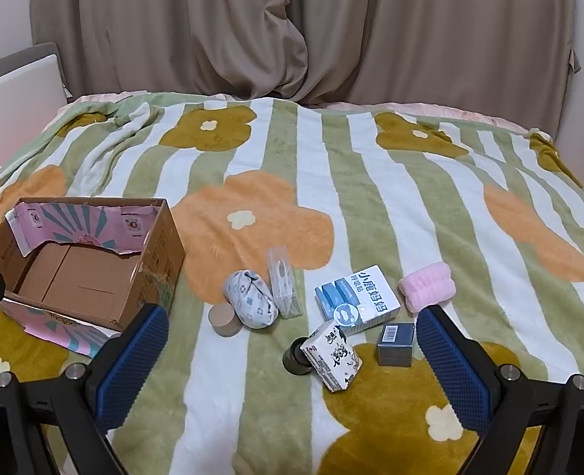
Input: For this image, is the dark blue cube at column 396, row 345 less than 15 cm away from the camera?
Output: No.
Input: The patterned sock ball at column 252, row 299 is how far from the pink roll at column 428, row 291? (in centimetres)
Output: The actual distance between the pink roll at column 428, row 291 and the patterned sock ball at column 252, row 299 is close to 21.6 cm.
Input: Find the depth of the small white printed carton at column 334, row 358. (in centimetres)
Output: The distance between the lens and the small white printed carton at column 334, row 358 is 26.8 cm.
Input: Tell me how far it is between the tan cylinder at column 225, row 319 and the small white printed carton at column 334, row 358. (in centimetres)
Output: A string stretched from the tan cylinder at column 225, row 319 to the small white printed carton at column 334, row 358 would measure 12.8 cm.
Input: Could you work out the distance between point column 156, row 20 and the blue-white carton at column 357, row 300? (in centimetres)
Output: The distance from point column 156, row 20 to the blue-white carton at column 357, row 300 is 106.4 cm.
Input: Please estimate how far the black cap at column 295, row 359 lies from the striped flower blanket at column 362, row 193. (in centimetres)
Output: The real-world distance between the black cap at column 295, row 359 and the striped flower blanket at column 362, row 193 is approximately 29.7 cm.
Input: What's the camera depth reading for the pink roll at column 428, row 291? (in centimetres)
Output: The pink roll at column 428, row 291 lies at roughly 34.3 cm from the camera.
